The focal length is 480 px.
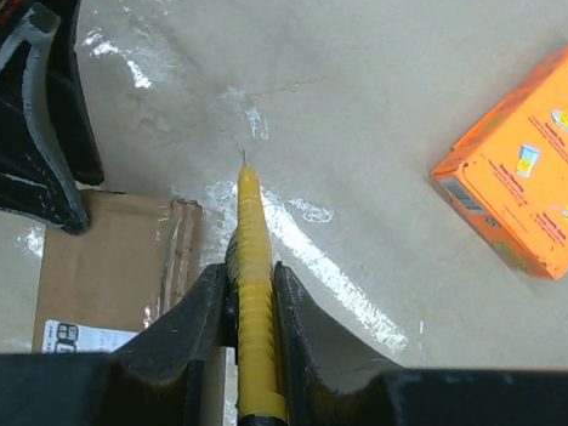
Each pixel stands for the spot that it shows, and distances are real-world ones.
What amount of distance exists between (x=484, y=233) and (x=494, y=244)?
0.038ft

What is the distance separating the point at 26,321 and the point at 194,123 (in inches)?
7.17

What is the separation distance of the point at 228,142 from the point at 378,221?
0.403 ft

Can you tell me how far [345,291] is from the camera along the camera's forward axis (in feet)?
1.151

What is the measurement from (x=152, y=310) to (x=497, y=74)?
11.91 inches

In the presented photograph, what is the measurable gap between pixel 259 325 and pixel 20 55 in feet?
0.475

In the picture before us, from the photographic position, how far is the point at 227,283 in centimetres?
13.2

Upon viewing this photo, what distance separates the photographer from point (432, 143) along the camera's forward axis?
1.186ft

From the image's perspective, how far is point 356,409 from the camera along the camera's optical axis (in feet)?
0.139

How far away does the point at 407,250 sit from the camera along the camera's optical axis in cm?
35.8

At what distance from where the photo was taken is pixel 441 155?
362 mm

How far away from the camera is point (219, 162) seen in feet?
1.115

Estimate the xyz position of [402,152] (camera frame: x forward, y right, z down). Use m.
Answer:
(0.358, 0.087, -0.045)

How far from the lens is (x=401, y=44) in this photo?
35.9 cm

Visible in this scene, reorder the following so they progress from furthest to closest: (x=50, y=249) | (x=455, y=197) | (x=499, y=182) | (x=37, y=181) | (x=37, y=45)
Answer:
(x=455, y=197) → (x=499, y=182) → (x=50, y=249) → (x=37, y=181) → (x=37, y=45)

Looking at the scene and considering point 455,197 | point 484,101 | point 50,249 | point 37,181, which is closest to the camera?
point 37,181

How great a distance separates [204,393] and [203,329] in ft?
0.079

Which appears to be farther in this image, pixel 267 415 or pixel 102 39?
pixel 102 39

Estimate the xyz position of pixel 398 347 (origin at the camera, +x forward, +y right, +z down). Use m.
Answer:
(0.356, 0.084, 0.099)

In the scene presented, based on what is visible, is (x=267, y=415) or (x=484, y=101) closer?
(x=267, y=415)

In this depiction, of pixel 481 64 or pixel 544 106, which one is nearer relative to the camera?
pixel 544 106

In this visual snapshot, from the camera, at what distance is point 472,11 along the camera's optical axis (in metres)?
0.368

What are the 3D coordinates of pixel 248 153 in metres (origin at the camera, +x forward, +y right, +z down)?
(0.343, -0.026, -0.043)
